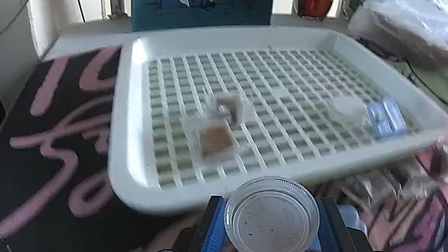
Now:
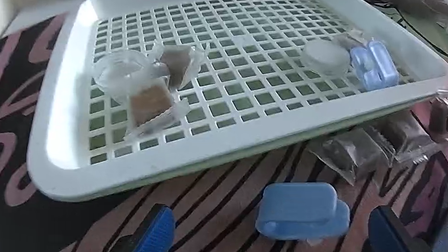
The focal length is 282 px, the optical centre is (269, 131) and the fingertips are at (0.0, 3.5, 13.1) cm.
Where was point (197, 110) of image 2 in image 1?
[247, 149]
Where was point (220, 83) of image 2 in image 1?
[264, 128]
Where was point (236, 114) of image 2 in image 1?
[279, 155]
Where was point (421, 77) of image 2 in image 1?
[425, 127]
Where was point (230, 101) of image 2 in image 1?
[273, 144]
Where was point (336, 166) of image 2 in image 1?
[356, 196]
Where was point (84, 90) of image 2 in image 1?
[147, 122]
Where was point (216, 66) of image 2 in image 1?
[259, 114]
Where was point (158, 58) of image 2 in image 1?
[215, 102]
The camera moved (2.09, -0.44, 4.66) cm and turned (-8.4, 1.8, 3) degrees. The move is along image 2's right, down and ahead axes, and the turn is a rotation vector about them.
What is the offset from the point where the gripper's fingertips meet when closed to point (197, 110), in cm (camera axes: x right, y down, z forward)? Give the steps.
In image 1: (247, 149)
Lens distortion: small
Corrected for the turn = (247, 149) rotated by (8.4, -1.8, -3) degrees = (238, 109)
Disparity in x = 238 − 197 = 41 px
Pixels from centre = 238 − 269 = -31 px
Depth = (focal length × move right − pixels from centre × move ahead) / disparity = (282 × 2.09 − (-31) × 4.66) / 41 = (589.38 − (-144.46)) / 41 = 733.84 / 41 = 17.9 cm
Right of the camera = (x − centre x) × depth / focal length = (197 − 269) × 17.9 / 282 = -4.6 cm
Down from the camera = (y − centre y) × depth / focal length = (110 − 131) × 17.9 / 282 = -1.3 cm
From the fingertips = (right, down, depth) − fingertips = (-4.6, -1.3, 17.9) − (0.0, 3.5, 13.1) = (-4.6, -4.8, 4.8) cm
Would closing now pinch that exact spot? no
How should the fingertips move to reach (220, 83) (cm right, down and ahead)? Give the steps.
In image 1: (264, 128)
Lens distortion: small
Corrected for the turn = (264, 128) rotated by (8.4, -1.8, -3) degrees = (254, 87)
Disparity in x = 254 − 220 = 34 px
Pixels from centre = 254 − 269 = -15 px
Depth = (focal length × move right − pixels from centre × move ahead) / disparity = (282 × 2.09 − (-15) × 4.66) / 34 = (589.38 − (-69.9)) / 34 = 659.28 / 34 = 19.4 cm
Right of the camera ≈ -3.5 cm
Down from the camera ≈ -3.4 cm
From the fingertips = (right, down, depth) − fingertips = (-3.5, -3.4, 19.4) − (0.0, 3.5, 13.1) = (-3.5, -6.9, 6.3) cm
Would closing now pinch that exact spot? no
